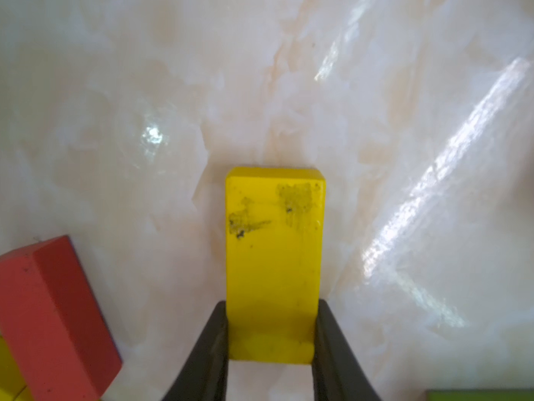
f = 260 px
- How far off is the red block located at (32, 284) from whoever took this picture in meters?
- 0.093 m
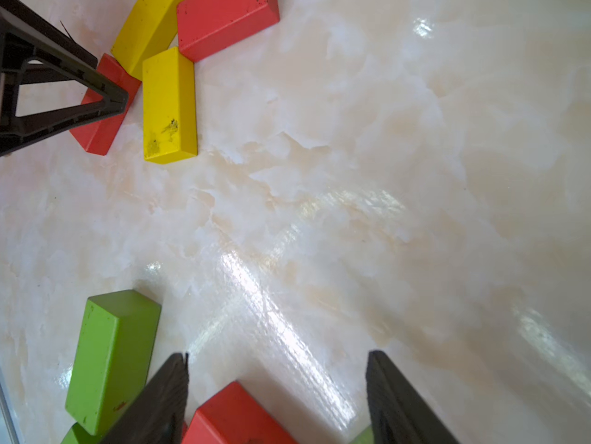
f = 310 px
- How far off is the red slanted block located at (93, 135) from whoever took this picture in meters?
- 0.214 m
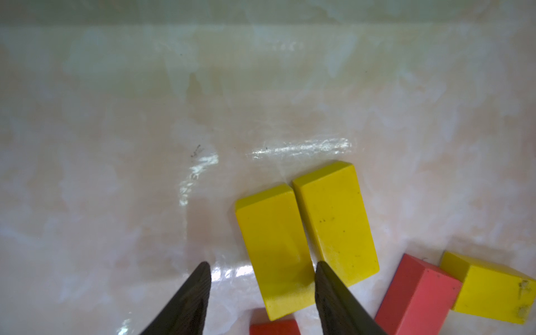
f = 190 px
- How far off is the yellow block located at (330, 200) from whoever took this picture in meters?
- 0.095 m
